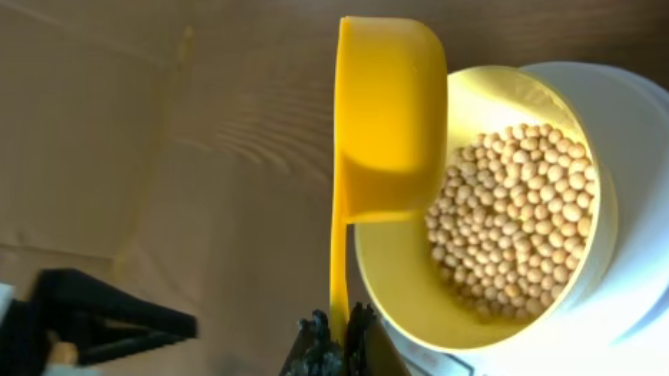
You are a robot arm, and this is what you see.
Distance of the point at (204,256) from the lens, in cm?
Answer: About 58.7 centimetres
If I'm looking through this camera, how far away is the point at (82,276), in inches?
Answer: About 9.9 inches
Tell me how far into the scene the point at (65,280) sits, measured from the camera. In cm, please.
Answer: About 24.5 centimetres
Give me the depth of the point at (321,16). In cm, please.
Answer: About 49.1 centimetres
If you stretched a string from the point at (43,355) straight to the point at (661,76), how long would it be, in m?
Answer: About 0.335 metres
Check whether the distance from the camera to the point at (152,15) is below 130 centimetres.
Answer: Yes
